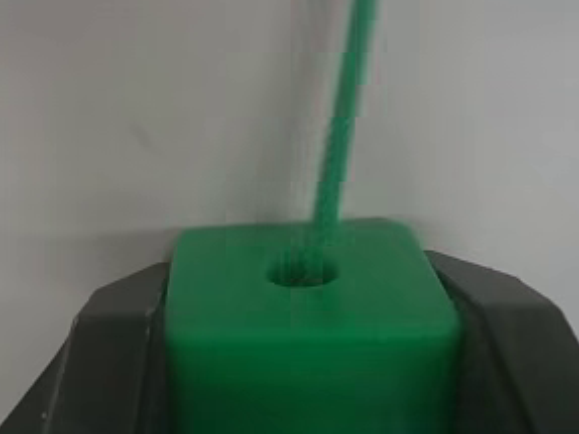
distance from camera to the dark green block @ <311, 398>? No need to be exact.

Approximately 8 cm

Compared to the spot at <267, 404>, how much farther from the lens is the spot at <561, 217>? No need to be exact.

Approximately 2 cm

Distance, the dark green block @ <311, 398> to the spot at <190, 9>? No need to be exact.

Approximately 4 cm

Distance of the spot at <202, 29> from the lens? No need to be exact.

Approximately 9 cm

